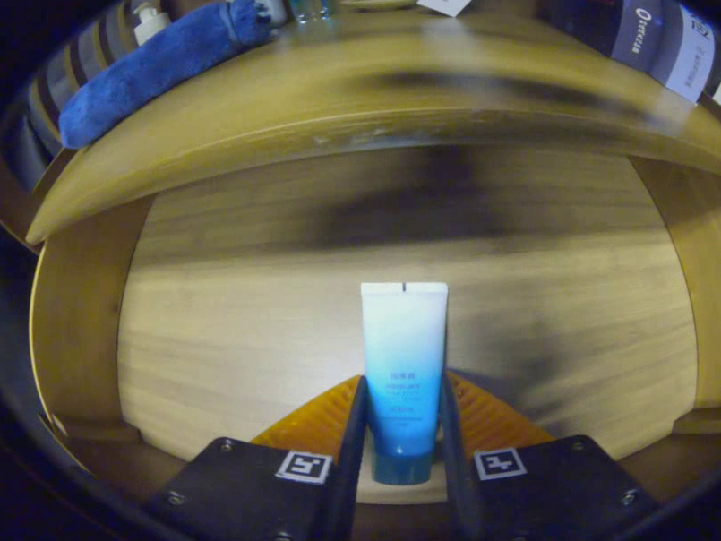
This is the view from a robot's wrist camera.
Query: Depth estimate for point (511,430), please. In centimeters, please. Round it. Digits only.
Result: 7
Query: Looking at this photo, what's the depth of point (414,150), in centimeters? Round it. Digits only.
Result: 23
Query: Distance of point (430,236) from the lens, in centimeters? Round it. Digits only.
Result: 20
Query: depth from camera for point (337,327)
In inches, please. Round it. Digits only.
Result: 7
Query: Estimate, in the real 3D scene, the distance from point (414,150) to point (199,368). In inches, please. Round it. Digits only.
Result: 10
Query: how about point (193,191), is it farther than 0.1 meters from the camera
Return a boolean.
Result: true
